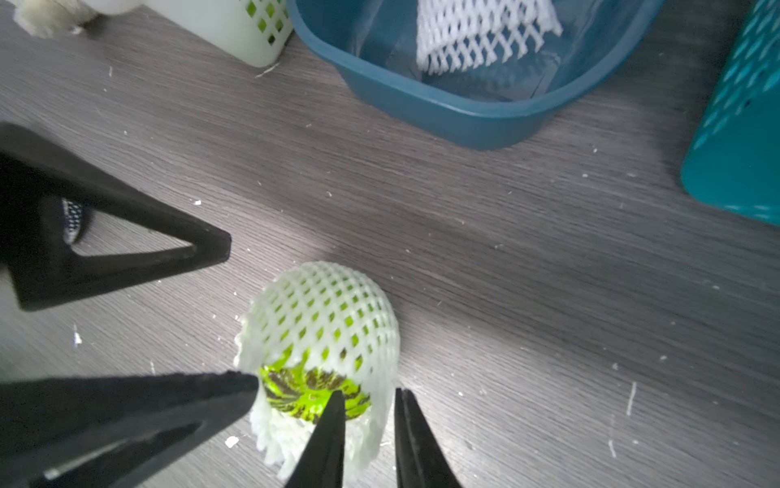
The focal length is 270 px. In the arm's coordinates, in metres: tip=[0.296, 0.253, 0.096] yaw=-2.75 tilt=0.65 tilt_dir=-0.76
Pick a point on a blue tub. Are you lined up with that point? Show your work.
Blue tub: at (486, 107)
Going straight down, the gripper lands at: (416, 348)
Offset right in the picture ≈ 0.040 m
Offset up in the picture ≈ 0.102 m
Picture right, in the arm's axes = (cos(yaw), sin(yaw)) = (cos(-2.75), sin(-2.75)) = (-0.924, -0.382)
Picture up, in the arm's axes = (-sin(yaw), cos(yaw)) = (0.382, -0.924)
Move = offset right · picture right + offset up · picture up = 0.040 · (-0.924, -0.382) + 0.102 · (0.382, -0.924) = (0.002, -0.110) m
New position = tip + move = (0.296, 0.253) + (0.002, -0.110) = (0.298, 0.143) m
Distance to move = √(0.002² + (-0.110)²) = 0.110 m
Lined up (within 0.02 m)? 0.110 ≥ 0.02, so no
